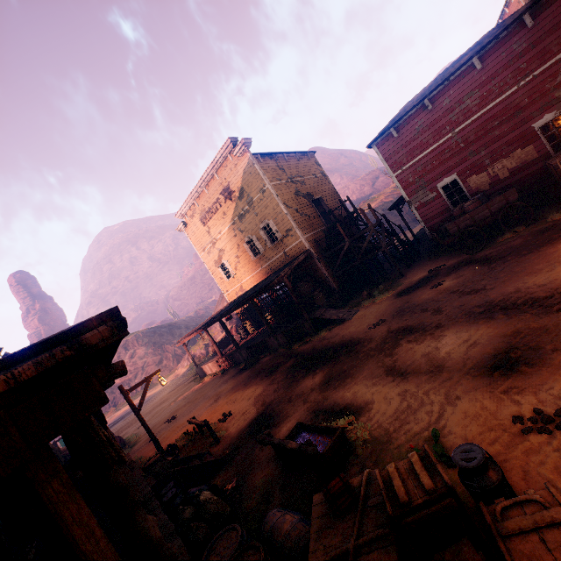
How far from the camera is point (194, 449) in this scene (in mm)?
10078

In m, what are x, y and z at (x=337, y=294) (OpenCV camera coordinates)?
(3.53, 0.90, 17.52)

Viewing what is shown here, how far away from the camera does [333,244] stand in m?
18.8

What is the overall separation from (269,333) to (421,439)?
45.5ft

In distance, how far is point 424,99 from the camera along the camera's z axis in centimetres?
1317

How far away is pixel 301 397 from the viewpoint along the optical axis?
8.94 metres

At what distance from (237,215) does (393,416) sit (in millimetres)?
17163

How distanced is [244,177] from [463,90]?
1231 cm

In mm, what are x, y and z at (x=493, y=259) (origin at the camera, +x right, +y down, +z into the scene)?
(7726, -749, 10195)

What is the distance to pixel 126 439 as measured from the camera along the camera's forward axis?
18375 millimetres

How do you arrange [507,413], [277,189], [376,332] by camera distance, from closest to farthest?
[507,413] → [376,332] → [277,189]

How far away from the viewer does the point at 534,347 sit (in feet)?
16.8

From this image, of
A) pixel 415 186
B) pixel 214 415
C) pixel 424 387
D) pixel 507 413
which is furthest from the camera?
pixel 415 186

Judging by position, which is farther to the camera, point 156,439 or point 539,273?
point 156,439

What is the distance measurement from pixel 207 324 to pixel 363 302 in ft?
36.1

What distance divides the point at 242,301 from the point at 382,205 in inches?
1284

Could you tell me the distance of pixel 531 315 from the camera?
6023mm

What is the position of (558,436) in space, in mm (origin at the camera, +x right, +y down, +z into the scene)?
(3473, 1941, 3500)

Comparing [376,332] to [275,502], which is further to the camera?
[376,332]

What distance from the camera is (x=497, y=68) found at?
11633 millimetres

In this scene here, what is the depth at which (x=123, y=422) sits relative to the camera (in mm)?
27391

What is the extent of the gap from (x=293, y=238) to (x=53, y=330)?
83827mm

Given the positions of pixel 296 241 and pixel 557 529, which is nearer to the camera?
pixel 557 529
